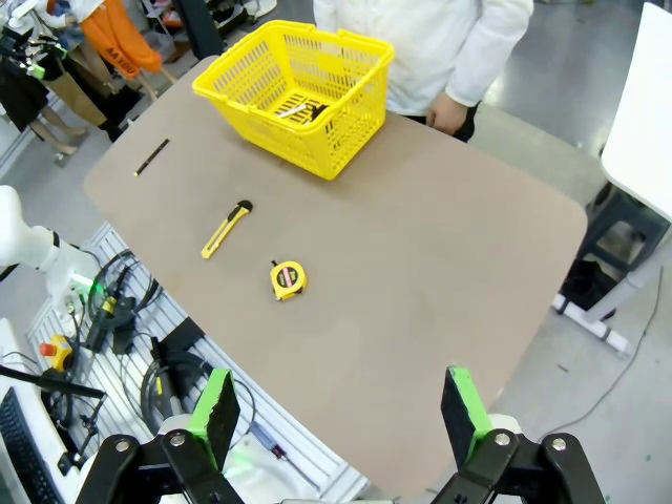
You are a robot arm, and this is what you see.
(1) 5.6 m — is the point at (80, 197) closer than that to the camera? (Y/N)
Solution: Y
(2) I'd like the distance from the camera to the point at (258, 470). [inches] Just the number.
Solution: 25.5
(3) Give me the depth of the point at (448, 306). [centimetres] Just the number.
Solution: 58.8
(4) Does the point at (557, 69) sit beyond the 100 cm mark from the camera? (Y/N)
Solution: Y
